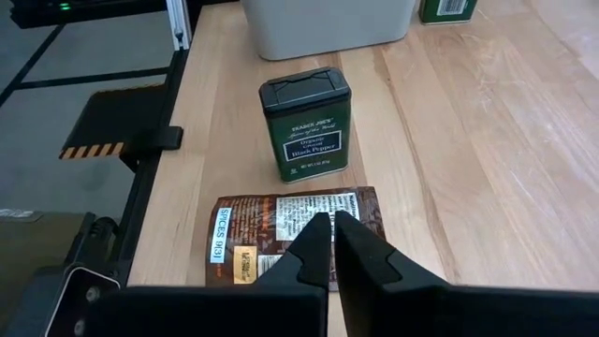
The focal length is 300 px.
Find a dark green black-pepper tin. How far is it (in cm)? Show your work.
Location: (304, 126)
Opposite edges: (269, 134), (350, 113)
Apparent size = √((350 - 269)² + (134 - 113)²) = 84 px
Actual size ≈ 5.7 cm
Distance = focal length × actual size / apparent size = 300 × 5.7 / 84 = 20.4 cm
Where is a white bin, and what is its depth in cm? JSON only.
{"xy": [327, 22], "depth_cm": 31.2}
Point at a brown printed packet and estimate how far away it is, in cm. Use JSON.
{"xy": [280, 229], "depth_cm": 21.4}
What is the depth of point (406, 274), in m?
0.062
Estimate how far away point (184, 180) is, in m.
0.263
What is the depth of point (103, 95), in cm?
164.9
